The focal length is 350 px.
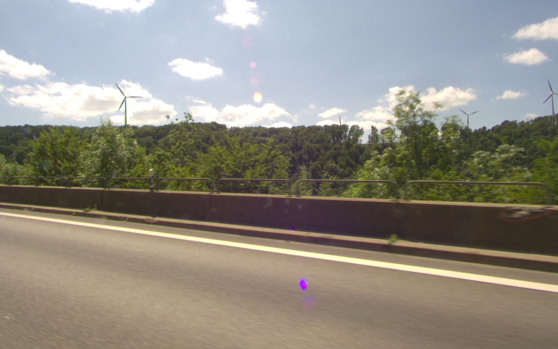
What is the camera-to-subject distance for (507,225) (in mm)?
5994

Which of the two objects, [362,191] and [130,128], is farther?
[130,128]

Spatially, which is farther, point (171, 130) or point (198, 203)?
point (171, 130)

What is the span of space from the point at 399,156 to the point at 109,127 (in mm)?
17591

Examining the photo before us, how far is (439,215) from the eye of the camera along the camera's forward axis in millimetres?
6527

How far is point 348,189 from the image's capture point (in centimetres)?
1711

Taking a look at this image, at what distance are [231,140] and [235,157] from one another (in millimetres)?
1767

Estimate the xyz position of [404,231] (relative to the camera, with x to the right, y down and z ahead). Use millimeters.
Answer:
(2440, 1072, 6852)

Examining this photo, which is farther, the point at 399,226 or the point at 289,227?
the point at 289,227

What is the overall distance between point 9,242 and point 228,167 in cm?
1257

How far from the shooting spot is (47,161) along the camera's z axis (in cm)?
2457

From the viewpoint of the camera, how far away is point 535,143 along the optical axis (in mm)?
12794

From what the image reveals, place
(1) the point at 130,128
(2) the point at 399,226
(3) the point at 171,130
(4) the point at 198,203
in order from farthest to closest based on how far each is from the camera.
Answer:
1. (3) the point at 171,130
2. (1) the point at 130,128
3. (4) the point at 198,203
4. (2) the point at 399,226

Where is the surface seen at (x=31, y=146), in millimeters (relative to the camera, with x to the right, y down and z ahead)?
(-18737, -2068, 26215)

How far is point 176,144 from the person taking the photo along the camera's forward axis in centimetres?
2844

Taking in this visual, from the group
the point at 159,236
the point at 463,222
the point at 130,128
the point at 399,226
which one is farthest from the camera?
the point at 130,128

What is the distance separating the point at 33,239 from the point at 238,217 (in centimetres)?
463

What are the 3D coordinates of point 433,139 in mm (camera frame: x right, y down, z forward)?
(9140, -1974, 20691)

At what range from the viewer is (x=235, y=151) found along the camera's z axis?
16640 millimetres

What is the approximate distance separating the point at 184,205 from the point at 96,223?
2526 millimetres

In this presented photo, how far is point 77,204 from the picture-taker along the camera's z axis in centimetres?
1290

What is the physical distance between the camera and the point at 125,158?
21171 mm

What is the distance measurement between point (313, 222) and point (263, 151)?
996 centimetres
